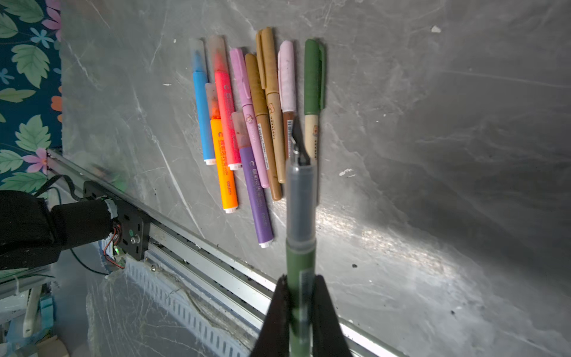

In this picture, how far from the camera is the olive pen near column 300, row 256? 0.075 meters.
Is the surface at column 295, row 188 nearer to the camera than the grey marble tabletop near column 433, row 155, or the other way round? The surface at column 295, row 188.
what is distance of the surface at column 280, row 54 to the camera 0.181 meters.
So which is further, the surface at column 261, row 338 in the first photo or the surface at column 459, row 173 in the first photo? The surface at column 459, row 173 in the first photo.
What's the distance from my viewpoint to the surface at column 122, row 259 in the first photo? 0.340 meters.
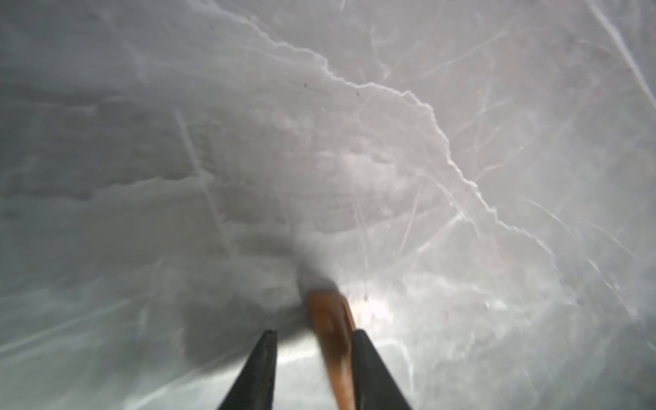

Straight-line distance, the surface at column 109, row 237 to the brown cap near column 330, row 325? 0.086 meters.
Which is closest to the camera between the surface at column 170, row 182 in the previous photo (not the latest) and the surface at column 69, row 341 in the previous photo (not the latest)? The surface at column 170, row 182 in the previous photo (not the latest).
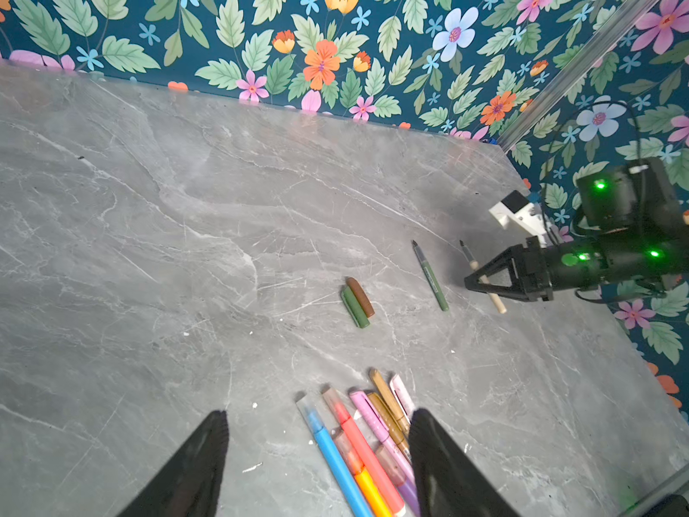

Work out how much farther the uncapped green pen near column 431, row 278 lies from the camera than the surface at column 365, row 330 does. 0.086 meters.
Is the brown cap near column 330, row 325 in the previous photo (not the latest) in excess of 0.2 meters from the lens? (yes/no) No.
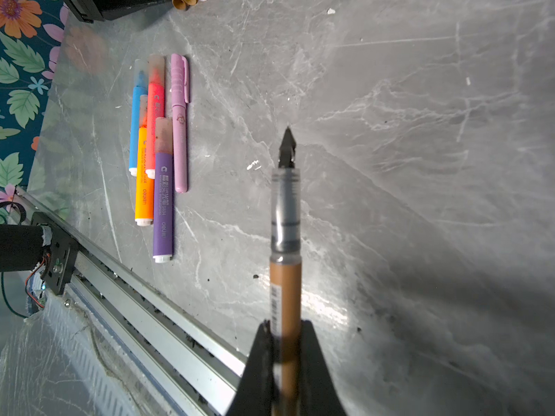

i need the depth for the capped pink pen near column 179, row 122 0.221 meters.
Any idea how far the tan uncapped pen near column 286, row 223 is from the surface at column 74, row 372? 0.357 meters.
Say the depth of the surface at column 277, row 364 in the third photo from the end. 0.101 meters.
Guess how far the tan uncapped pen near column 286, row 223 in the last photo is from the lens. 0.079 meters.
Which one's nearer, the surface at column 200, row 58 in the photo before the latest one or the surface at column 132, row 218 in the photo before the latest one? The surface at column 132, row 218 in the photo before the latest one.
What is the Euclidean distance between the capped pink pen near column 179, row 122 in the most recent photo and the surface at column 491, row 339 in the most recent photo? 0.255 meters.
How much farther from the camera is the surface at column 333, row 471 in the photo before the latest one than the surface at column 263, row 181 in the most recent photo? 0.117 meters.
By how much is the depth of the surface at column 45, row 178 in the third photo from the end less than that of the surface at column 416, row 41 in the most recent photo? 0.056 meters.
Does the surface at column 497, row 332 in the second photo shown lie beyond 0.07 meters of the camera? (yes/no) Yes.
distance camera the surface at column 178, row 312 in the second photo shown 0.087 meters.
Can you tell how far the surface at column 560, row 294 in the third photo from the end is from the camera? 0.154 meters.
